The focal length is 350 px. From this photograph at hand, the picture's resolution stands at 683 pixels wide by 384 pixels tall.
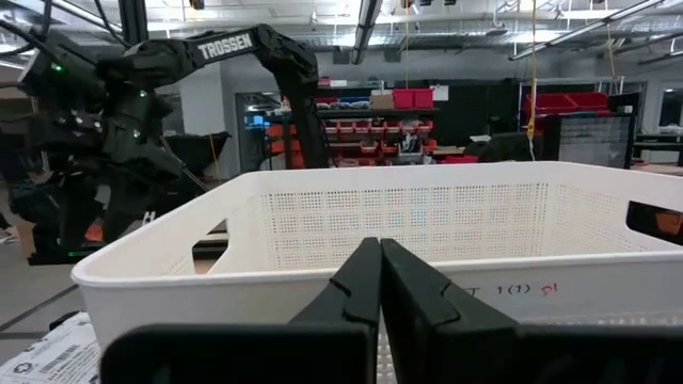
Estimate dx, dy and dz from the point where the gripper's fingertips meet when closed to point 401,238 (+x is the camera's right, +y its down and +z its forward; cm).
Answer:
(5.7, 3.2, 29.1)

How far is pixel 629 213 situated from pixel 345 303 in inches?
13.53

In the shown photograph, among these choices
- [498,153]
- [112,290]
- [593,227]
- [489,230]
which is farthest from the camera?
[498,153]

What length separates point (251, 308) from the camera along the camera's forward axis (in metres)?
0.11

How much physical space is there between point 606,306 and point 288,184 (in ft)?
1.03

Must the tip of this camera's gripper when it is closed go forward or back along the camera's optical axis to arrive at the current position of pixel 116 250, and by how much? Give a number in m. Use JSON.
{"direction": "forward", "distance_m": 0.035}

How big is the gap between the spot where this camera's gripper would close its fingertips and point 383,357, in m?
0.04

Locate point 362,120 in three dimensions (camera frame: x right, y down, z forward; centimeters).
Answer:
(11.5, -45.4, 209.4)

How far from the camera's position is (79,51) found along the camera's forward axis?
38.6 cm

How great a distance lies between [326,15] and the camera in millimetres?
3806

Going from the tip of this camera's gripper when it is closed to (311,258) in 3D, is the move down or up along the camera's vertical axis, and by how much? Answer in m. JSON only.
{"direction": "down", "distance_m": 0.055}

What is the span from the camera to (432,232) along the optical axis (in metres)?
0.40

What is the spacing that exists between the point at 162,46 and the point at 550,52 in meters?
4.53

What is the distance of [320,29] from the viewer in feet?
12.69

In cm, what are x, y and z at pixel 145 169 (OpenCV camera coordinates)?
(-21.4, -2.8, 37.2)

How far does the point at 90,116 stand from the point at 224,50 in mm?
226

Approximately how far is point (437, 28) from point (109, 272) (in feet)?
13.61

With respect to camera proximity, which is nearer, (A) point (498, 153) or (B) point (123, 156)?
(B) point (123, 156)

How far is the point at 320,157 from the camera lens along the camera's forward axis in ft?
2.22

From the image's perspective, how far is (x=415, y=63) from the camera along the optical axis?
3.90 m

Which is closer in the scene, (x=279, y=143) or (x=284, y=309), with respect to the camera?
(x=284, y=309)

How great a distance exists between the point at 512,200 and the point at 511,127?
3.71m

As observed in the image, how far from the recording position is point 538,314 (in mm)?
126

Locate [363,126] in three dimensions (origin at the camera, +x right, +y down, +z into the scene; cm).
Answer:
(12.0, -41.0, 207.1)

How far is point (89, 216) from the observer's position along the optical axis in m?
0.40

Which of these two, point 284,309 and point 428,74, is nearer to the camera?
point 284,309

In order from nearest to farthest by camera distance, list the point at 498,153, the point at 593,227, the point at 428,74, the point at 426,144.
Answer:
the point at 593,227, the point at 426,144, the point at 498,153, the point at 428,74
